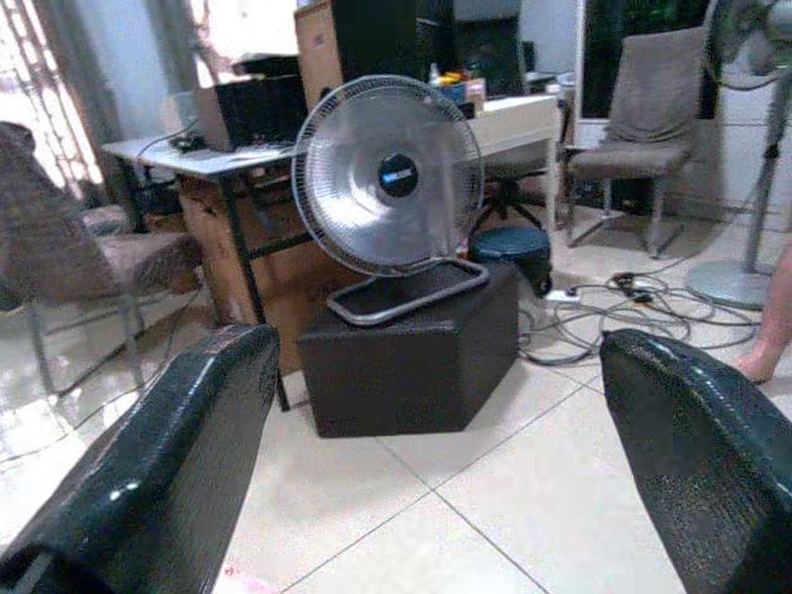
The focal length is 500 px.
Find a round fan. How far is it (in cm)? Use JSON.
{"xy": [389, 170], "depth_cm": 104.1}
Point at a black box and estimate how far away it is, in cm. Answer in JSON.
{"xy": [427, 347], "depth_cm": 106.3}
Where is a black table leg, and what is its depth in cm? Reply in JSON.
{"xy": [243, 254], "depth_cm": 113.6}
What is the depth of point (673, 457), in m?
0.078
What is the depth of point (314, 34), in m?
1.168
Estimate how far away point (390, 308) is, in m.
1.092
